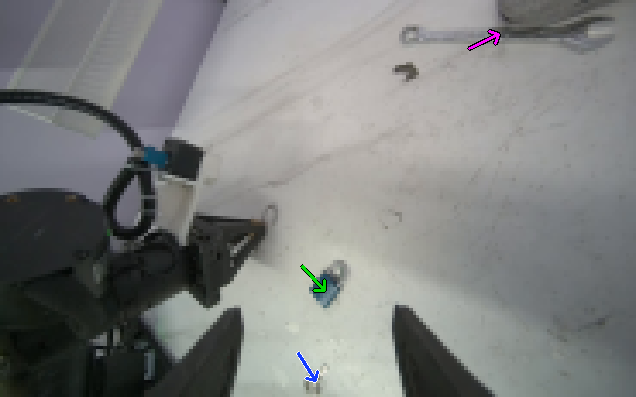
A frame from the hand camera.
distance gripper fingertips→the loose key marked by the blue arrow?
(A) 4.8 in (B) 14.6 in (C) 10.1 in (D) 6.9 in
D
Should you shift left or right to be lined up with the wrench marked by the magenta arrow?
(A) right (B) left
A
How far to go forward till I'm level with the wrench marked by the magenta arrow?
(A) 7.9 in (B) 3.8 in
A
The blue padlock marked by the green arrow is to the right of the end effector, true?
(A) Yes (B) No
A
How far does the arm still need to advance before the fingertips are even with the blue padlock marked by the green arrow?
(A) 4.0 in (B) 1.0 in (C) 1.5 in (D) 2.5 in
A
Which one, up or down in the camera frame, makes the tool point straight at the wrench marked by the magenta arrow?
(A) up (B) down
A
